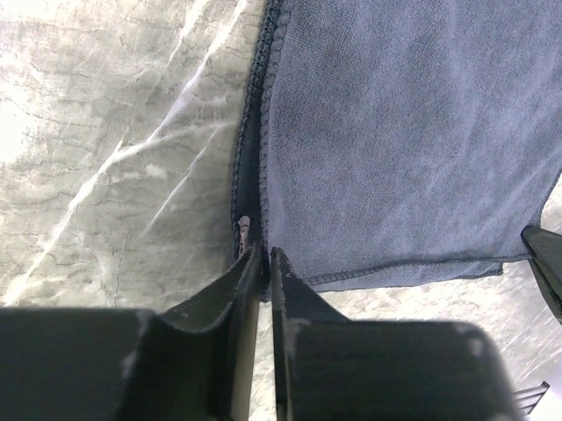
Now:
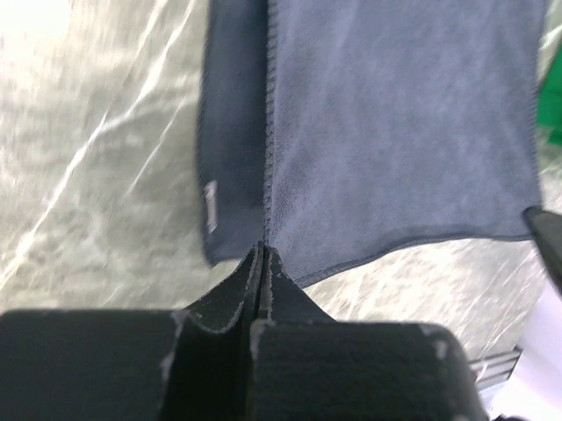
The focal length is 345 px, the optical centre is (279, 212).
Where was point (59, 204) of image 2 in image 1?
[59, 246]
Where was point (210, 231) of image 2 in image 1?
hidden
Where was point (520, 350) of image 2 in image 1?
[547, 385]
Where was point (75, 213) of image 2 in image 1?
[77, 256]
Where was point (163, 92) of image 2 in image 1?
[198, 111]
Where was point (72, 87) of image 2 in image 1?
[81, 102]
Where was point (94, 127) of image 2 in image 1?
[107, 154]
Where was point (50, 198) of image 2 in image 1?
[48, 239]
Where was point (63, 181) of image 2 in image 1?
[65, 217]
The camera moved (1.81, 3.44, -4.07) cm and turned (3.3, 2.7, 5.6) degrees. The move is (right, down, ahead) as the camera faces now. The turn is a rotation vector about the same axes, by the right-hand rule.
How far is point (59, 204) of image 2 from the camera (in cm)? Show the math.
Same point in image 1: (59, 246)
Lens distortion: small
Corrected for the turn = (59, 246) rotated by (-3.3, -2.7, -5.6) degrees = (39, 291)
Shift in y = 291 - 204 = 87 px
Pixels from centre = 291 - 212 = 79 px
Depth = (focal length · move down - pixels from centre · move ahead) / shift = (345 · 3.44 - 79 · (-4.07)) / 87 = (1186.8 - (-321.53)) / 87 = 1508.33 / 87 = 17.3 cm
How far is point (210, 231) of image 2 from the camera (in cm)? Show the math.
Same point in image 1: hidden, so can't triangulate
Depth ≈ 22.3 cm
